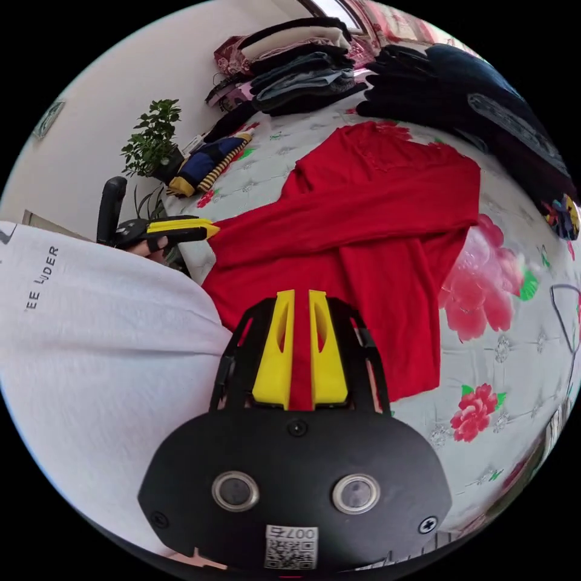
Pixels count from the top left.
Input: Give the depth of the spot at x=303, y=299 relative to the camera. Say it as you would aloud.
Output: Twenty-two centimetres.
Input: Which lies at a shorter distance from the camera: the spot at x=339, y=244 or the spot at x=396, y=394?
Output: The spot at x=396, y=394.
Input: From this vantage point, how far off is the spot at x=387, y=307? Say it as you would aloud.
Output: Eighteen centimetres.
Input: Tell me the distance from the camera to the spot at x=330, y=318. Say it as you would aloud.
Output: Nine centimetres.
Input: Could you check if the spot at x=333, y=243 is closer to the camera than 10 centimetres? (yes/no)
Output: No.
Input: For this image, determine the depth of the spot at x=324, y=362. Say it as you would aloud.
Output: Seven centimetres.
